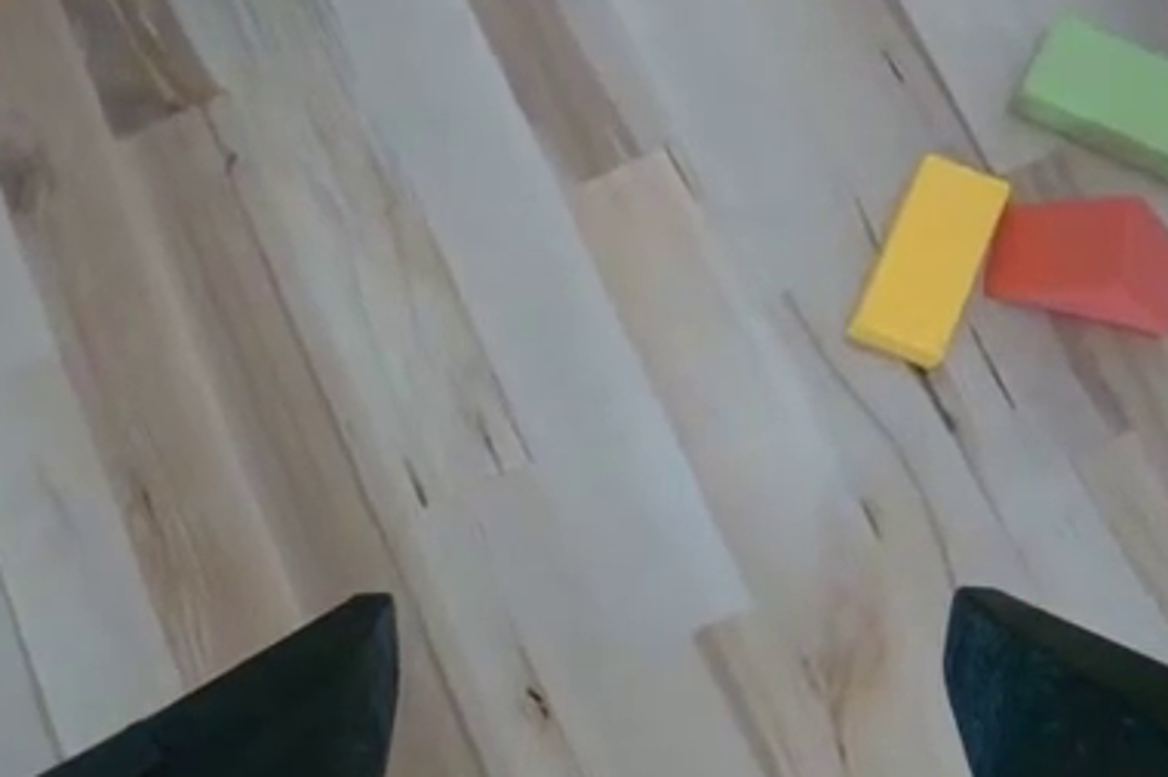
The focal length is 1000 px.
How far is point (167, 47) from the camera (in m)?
0.348
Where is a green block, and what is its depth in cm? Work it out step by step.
Pixel: (1111, 93)
Edge pixels: (1104, 150), (1148, 52)
Apparent size = sqrt((1148 - 1104)**2 + (150 - 52)**2) = 107 px
Physical size ~ 3.3 cm
Distance = focal length * physical size / apparent size = 1000 * 3.3 / 107 = 30.8 cm
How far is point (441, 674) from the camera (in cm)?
31.2
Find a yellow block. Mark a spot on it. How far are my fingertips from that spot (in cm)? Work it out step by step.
Where the fingertips would meet: at (676, 642), depth ~ 10.9 cm
Yellow block: at (908, 317), depth ~ 30.5 cm
Forward = object depth - fingertip depth = 30.5 - 10.9 = 19.6 cm
Right of the fingertips ~ 9.0 cm
Down from the fingertips ~ -6.6 cm
Distance = sqrt(forward**2 + right**2 + down**2) = sqrt(19.6**2 + 9.0**2 + (-6.6)**2) = 22.6 cm
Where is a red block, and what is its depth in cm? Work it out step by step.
Pixel: (1083, 250)
Edge pixels: (1076, 314), (1103, 200)
Apparent size = sqrt((1103 - 1076)**2 + (314 - 200)**2) = 117 px
Physical size ~ 3.5 cm
Distance = focal length * physical size / apparent size = 1000 * 3.5 / 117 = 29.9 cm
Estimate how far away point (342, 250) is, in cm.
33.4
